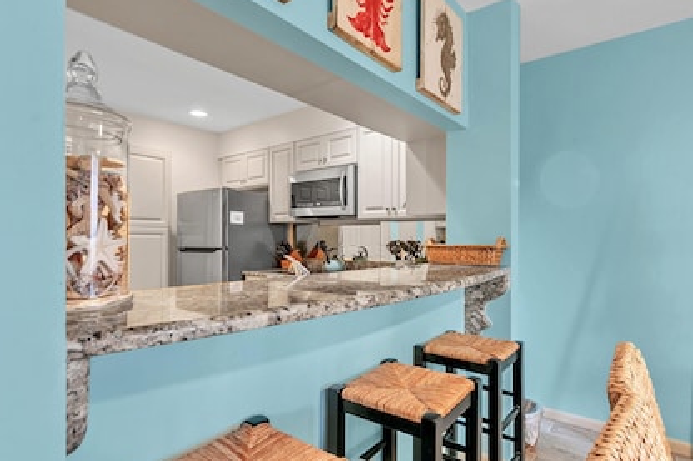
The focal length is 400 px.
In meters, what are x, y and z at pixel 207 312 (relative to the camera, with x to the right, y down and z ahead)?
(-0.26, 0.16, 0.74)

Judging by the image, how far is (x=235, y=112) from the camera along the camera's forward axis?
413cm

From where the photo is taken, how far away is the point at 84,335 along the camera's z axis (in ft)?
1.85

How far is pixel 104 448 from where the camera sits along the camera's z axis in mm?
749

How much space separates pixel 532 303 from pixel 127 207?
9.61 ft

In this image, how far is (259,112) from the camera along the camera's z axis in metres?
4.12

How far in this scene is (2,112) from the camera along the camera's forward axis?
1.74ft

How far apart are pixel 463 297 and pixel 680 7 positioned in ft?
6.91

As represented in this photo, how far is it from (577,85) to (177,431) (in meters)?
3.16

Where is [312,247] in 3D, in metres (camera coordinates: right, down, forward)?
(-0.36, 0.20, 4.27)

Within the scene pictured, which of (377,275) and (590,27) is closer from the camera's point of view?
(377,275)

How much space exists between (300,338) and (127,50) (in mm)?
2733

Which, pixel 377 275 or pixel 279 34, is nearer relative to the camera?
pixel 279 34

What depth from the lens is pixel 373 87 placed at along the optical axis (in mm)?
1739

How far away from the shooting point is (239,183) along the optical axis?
4.58 metres

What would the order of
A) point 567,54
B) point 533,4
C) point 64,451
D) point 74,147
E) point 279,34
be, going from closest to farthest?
1. point 64,451
2. point 74,147
3. point 279,34
4. point 533,4
5. point 567,54

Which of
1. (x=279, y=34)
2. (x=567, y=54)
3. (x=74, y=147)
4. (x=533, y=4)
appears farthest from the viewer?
(x=567, y=54)

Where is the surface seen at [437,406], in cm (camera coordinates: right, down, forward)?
(26, 50, 107)

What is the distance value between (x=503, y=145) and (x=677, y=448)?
2175 millimetres

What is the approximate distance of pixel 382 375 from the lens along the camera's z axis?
4.22 feet

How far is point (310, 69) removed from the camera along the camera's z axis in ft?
5.14

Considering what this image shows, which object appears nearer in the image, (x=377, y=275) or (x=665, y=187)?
(x=377, y=275)

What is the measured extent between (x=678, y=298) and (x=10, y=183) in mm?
3124
